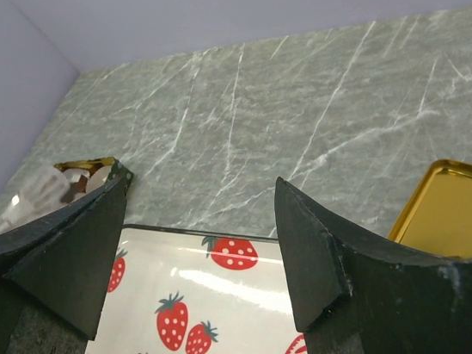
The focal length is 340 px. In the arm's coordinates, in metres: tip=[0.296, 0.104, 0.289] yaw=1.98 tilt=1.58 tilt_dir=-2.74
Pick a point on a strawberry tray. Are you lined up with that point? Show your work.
Strawberry tray: pixel (193, 293)
Spot straight below the gripper: (336, 323)
Gap right in the image ≈ -0.166 m
Gap up in the image ≈ 0.050 m
Image right, in the arm's axes = (cos(yaw), sin(yaw)) = (cos(1.98), sin(1.98)) = (-0.398, 0.917)
Image up, in the arm's axes = (-sin(yaw), cos(yaw)) = (-0.917, -0.398)
Move = gap right * image right + gap up * image up = -0.166 * (-0.398, 0.917) + 0.050 * (-0.917, -0.398) = (0.020, -0.172) m
Goal = tip + move = (0.296, 0.104) + (0.020, -0.172) = (0.316, -0.068) m
Length of the move = sqrt(0.020^2 + (-0.172)^2) = 0.173 m
Lined up (within 0.02 m)? 0.173 >= 0.02, so no
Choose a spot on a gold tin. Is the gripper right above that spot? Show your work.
Gold tin: pixel (438, 222)
Spot straight below the gripper: (336, 323)
Gap right in the image ≈ 0.121 m
Gap up in the image ≈ 0.080 m
Image right, in the arm's axes = (cos(yaw), sin(yaw)) = (cos(1.98), sin(1.98)) = (-0.398, 0.917)
Image up, in the arm's axes = (-sin(yaw), cos(yaw)) = (-0.917, -0.398)
Move = gap right * image right + gap up * image up = 0.121 * (-0.398, 0.917) + 0.080 * (-0.917, -0.398) = (-0.122, 0.079) m
Goal = tip + move = (0.296, 0.104) + (-0.122, 0.079) = (0.174, 0.183) m
Length of the move = sqrt((-0.122)^2 + 0.079^2) = 0.145 m
Lined up (within 0.02 m)? 0.145 >= 0.02, so no
